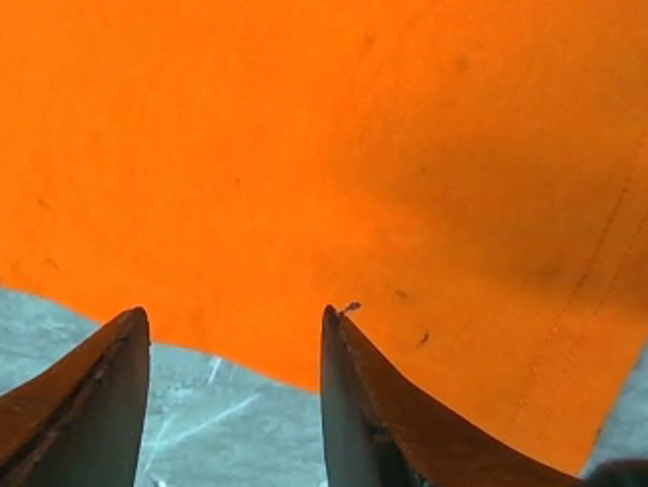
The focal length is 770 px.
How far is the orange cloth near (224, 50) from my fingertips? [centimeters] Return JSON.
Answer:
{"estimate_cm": 7.7}
